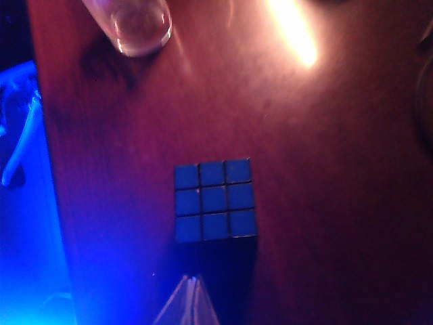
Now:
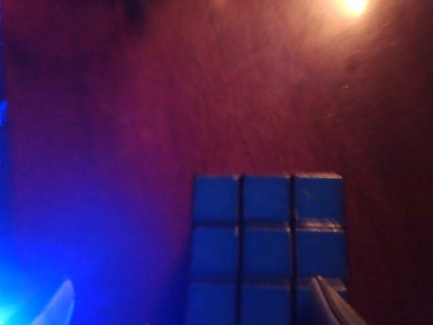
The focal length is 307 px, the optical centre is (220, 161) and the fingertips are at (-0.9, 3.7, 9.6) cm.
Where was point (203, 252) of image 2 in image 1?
[181, 203]
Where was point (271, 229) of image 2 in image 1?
[215, 187]
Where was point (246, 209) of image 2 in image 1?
[202, 179]
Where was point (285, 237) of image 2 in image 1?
[222, 190]
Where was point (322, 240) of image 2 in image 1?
[240, 188]
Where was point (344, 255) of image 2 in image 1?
[251, 194]
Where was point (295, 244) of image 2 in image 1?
[227, 192]
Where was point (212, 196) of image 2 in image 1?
[184, 175]
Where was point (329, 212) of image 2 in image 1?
[243, 175]
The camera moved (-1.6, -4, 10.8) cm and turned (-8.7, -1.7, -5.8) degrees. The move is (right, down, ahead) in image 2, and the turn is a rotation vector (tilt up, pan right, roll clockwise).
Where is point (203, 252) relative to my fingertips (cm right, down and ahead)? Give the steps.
Match in image 1: (181, 203)
Lens distortion: small
Without the rotation = (181, 203) rotated by (8.7, 1.7, 5.8) degrees = (189, 152)
Shift in y = 152 - 252 = -100 px
Pixels from centre = 152 - 161 = -9 px
Depth = (focal length * move down - pixels from centre * move ahead) / shift = (307 * (-4) - (-9) * 10.8) / (-100) = (-1228 - (-97.2)) / (-100) = -1130.8 / (-100) = 11.3 cm
Right of the camera = (x - centre x) * depth / focal length = (203 - 220) * 11.3 / 307 = -0.6 cm
Down from the camera = (y - centre y) * depth / focal length = (252 - 161) * 11.3 / 307 = 3.3 cm
Offset = (right, down, depth) - fingertips = (-0.6, 3.3, 11.3) - (-0.9, 3.7, 9.6) = (0.3, -0.4, 1.7) cm
Would closing now pinch that exact spot? no
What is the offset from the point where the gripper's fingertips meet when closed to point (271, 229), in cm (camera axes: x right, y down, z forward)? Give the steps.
Match in image 1: (215, 187)
Lens distortion: small
Without the rotation = (215, 187) rotated by (8.7, 1.7, 5.8) degrees = (224, 140)
Shift in y = 140 - 229 = -89 px
Pixels from centre = 140 - 161 = -21 px
Depth = (focal length * move down - pixels from centre * move ahead) / shift = (307 * (-4) - (-21) * 10.8) / (-89) = (-1228 - (-226.8)) / (-89) = -1001.2 / (-89) = 11.2 cm
Right of the camera = (x - centre x) * depth / focal length = (271 - 220) * 11.2 / 307 = 1.9 cm
Down from the camera = (y - centre y) * depth / focal length = (229 - 161) * 11.2 / 307 = 2.5 cm
Offset = (right, down, depth) - fingertips = (1.9, 2.5, 11.2) - (-0.9, 3.7, 9.6) = (2.8, -1.2, 1.6) cm
Would closing now pinch that exact spot? no
